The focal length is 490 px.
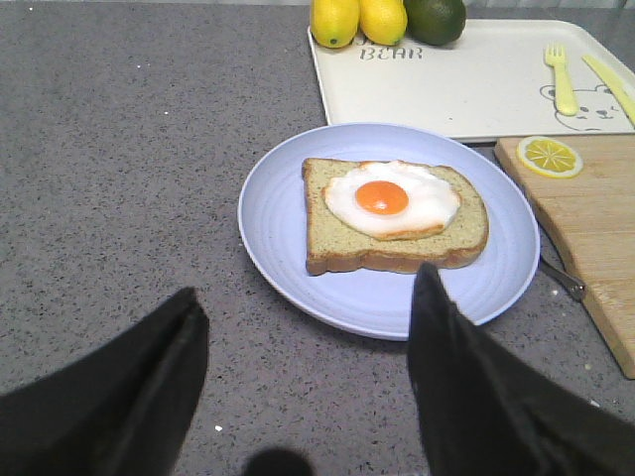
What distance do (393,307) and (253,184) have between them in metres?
0.146

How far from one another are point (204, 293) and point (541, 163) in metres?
0.311

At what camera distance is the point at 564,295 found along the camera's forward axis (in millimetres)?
359

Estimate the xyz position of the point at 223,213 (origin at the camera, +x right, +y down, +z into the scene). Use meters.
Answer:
(-0.078, -0.002, 0.401)

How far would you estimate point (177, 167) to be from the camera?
17.34 inches

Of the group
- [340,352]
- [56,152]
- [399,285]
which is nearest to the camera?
[340,352]

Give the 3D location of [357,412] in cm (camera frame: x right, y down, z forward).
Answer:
(2.3, 11.6, 28.9)

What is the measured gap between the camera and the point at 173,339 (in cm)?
9.4

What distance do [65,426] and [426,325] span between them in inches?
2.86

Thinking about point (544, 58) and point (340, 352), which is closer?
point (340, 352)

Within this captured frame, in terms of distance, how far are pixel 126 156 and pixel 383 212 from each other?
24.6cm

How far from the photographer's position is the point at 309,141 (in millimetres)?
432

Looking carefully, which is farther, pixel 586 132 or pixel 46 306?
pixel 586 132

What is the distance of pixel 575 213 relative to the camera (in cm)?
39.7

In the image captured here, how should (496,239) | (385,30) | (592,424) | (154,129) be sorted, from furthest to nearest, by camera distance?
(385,30) → (154,129) → (496,239) → (592,424)

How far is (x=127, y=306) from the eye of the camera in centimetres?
33.3

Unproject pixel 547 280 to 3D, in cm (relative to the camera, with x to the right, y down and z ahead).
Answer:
(17.2, 4.8, 36.8)

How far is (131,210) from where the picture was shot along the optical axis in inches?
15.67

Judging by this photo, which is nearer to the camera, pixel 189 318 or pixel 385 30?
pixel 189 318

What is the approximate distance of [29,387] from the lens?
71mm

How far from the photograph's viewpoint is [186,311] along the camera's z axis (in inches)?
3.90

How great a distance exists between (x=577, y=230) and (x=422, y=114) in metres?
0.202

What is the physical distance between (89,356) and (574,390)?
31.2 centimetres
